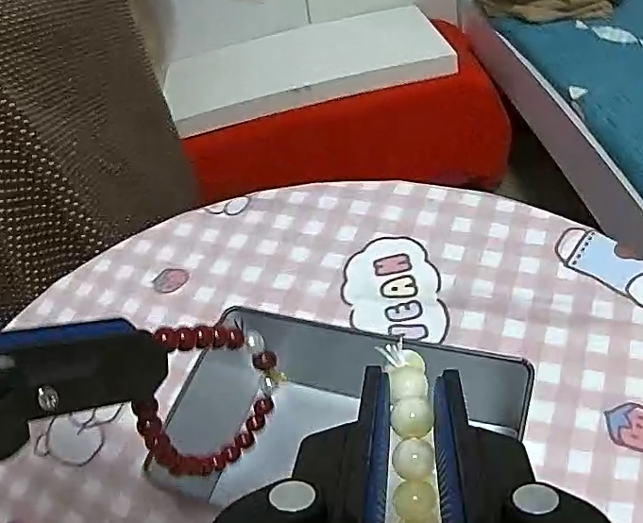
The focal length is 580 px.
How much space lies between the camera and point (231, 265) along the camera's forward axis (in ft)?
1.266

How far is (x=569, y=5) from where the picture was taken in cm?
105.4

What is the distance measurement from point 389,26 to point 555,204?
21.76 inches

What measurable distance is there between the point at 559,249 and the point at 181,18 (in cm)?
120.0

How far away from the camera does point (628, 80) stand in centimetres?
90.8

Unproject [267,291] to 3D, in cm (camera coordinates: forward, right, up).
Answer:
(36.6, -3.4, -1.9)

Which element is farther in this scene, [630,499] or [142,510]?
[142,510]

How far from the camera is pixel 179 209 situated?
3.494 feet

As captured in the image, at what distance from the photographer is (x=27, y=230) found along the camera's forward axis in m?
0.678

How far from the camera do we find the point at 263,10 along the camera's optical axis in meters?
1.300

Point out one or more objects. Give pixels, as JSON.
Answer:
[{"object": "pale bracelet", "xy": [414, 448]}]

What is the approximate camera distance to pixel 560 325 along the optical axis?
0.304m

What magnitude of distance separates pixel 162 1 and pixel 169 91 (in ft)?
0.751

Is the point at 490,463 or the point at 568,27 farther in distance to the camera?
the point at 568,27

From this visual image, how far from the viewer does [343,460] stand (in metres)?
0.092

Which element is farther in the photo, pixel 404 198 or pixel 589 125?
pixel 589 125

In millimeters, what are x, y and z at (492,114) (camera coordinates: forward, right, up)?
(1177, 359, 313)

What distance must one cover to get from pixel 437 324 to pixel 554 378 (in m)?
0.073
